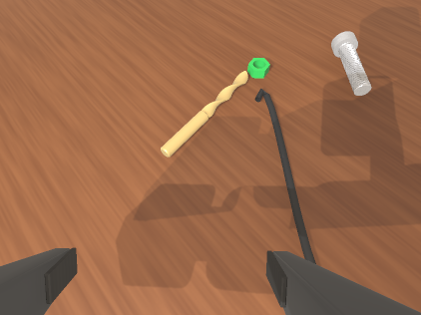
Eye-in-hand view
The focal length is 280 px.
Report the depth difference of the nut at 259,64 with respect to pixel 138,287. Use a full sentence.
The nut at 259,64 is more remote from the camera than pixel 138,287 by 0.075 meters.
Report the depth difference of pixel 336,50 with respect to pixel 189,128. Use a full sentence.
Pixel 336,50 is more remote from the camera than pixel 189,128 by 0.037 meters.
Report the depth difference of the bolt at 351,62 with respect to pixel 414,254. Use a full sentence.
The bolt at 351,62 is more remote from the camera than pixel 414,254 by 0.055 meters.
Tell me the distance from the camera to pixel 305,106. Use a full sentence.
The distance between the lens and pixel 305,106 is 0.184 meters.
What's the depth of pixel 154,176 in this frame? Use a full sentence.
The photo places pixel 154,176 at a depth of 0.157 meters.
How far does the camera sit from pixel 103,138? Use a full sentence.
In camera coordinates, pixel 103,138 has a depth of 0.171 meters.
